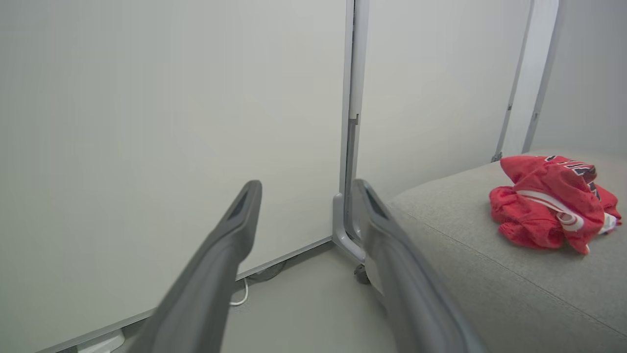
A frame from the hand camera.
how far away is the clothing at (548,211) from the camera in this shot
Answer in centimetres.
The clothing at (548,211) sits about 34.3 centimeters away.
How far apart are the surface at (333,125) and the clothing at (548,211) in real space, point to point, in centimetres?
Around 51.5 centimeters.
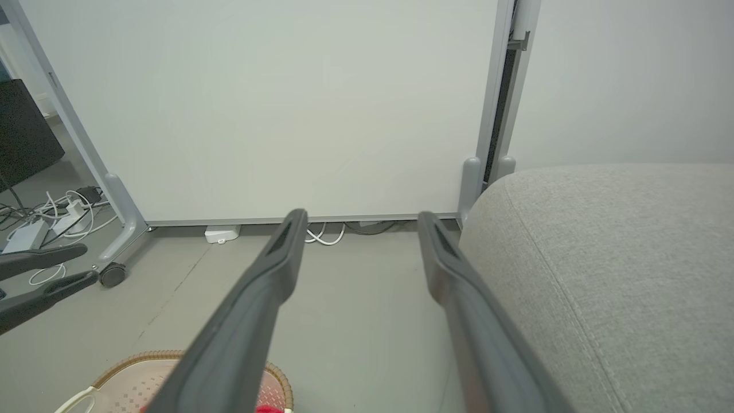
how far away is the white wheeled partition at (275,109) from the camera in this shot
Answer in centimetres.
The white wheeled partition at (275,109) sits about 62.4 centimeters away.
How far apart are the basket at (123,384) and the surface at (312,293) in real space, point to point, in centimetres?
Around 36.3 centimeters.
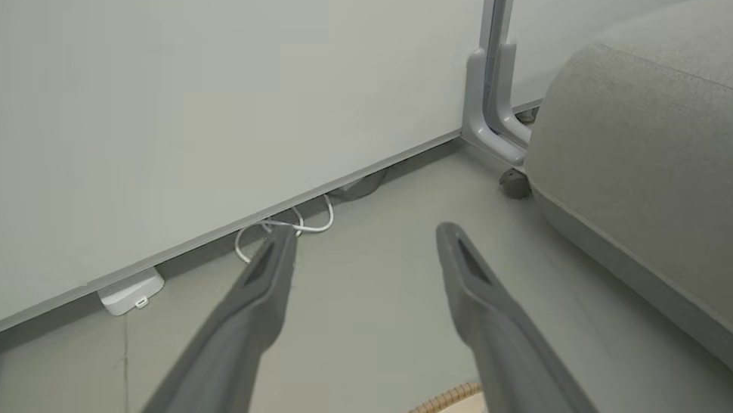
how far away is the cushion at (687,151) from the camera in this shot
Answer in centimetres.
The cushion at (687,151) sits about 35.8 centimeters away.
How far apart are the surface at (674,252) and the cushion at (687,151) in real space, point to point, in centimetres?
Around 11.7 centimeters.
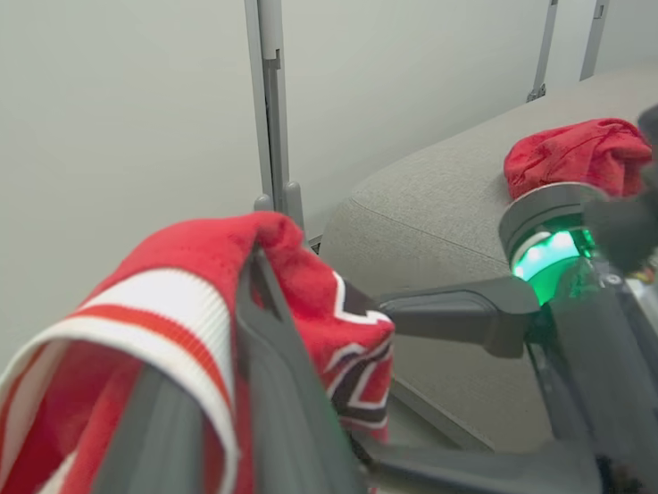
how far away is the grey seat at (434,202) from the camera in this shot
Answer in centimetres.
The grey seat at (434,202) sits about 56.5 centimeters away.
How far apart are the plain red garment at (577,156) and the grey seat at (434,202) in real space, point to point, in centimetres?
Around 16.0 centimeters.
